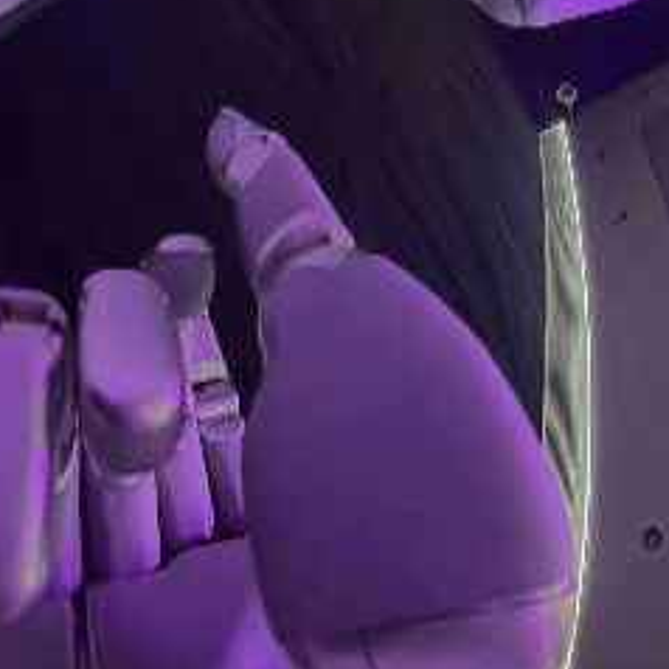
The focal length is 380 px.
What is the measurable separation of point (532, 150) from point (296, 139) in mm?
2201

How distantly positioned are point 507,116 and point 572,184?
0.63 metres

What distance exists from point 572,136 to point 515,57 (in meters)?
0.60

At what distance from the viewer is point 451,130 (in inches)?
54.82

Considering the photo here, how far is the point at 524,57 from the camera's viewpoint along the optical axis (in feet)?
7.61

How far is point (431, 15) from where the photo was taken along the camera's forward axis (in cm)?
151.2

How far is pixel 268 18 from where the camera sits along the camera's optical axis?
0.79 meters

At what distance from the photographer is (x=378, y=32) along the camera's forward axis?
1139mm

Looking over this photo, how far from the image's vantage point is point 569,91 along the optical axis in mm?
2363

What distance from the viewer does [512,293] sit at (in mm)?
1586

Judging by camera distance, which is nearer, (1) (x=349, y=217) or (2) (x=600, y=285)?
(1) (x=349, y=217)

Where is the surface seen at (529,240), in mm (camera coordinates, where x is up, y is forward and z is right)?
(385, 1875, 1044)

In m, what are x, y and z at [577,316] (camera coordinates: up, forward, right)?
(0.064, 1.822, 1.296)

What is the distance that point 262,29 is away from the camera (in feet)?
2.53

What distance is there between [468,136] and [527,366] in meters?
0.84

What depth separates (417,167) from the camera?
1.16 meters

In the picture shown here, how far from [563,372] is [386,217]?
1.31 meters

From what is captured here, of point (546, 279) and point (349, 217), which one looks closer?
point (349, 217)

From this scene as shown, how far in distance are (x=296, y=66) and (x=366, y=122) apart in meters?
0.25

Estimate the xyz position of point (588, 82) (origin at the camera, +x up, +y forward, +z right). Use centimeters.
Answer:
(144.1, 227.4, 194.2)
